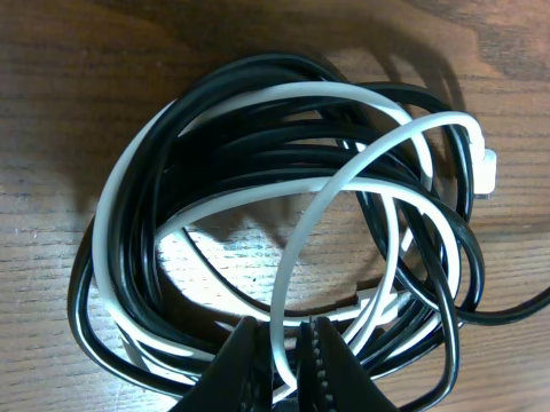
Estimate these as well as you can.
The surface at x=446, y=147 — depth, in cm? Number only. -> 11.3
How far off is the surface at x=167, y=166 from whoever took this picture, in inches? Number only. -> 3.5
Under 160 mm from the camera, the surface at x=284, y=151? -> yes
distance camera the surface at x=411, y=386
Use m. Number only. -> 0.173
